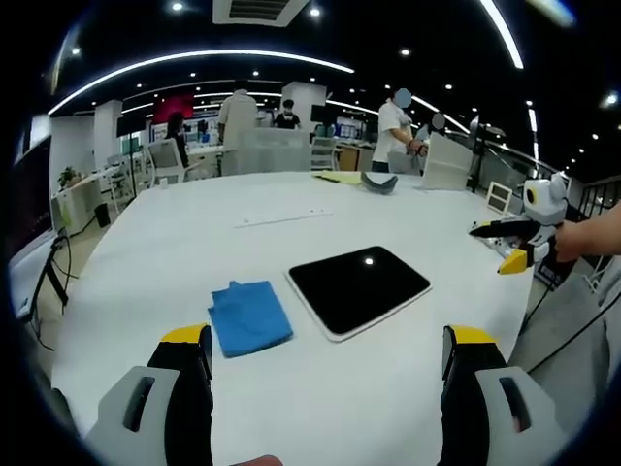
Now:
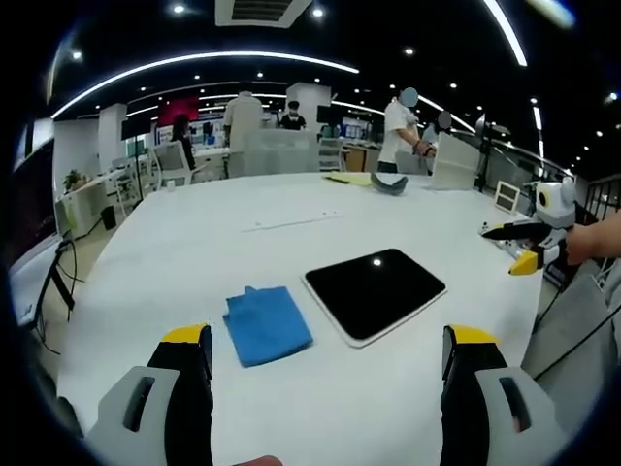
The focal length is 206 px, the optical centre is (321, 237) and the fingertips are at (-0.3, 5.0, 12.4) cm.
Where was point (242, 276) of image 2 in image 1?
[231, 272]
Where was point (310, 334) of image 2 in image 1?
[290, 327]
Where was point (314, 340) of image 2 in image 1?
[294, 333]
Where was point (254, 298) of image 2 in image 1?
[238, 292]
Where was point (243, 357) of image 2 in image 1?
[225, 348]
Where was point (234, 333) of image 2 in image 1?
[218, 325]
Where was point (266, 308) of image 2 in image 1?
[249, 302]
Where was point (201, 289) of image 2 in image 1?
[190, 284]
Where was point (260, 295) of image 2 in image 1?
[244, 289]
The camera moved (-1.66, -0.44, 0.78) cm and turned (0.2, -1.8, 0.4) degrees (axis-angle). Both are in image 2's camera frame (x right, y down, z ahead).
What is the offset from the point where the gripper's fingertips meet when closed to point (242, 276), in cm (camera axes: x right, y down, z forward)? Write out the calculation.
Same point in image 1: (231, 272)
Lens distortion: small
With the camera's turn undone = (231, 272) rotated by (-0.2, 1.8, -0.4) degrees = (239, 273)
Disparity in x = 239 - 242 = -3 px, too small to triangulate
Estimated depth ≈ 33.8 cm
Right of the camera ≈ -13.9 cm
Down from the camera ≈ 6.7 cm
From the fingertips = (right, down, depth) - fingertips = (-13.9, 6.7, 33.8) - (-0.3, 5.0, 12.4) = (-13.6, 1.7, 21.4) cm
Between the fingers? no
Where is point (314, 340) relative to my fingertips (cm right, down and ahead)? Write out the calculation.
Same point in image 1: (294, 333)
Lens distortion: too large to triangulate
Estimated depth ≈ 24.1 cm
Right of the camera ≈ -0.8 cm
Down from the camera ≈ 13.1 cm
From the fingertips = (right, down, depth) - fingertips = (-0.8, 13.1, 24.1) - (-0.3, 5.0, 12.4) = (-0.5, 8.1, 11.7) cm
Between the fingers? no
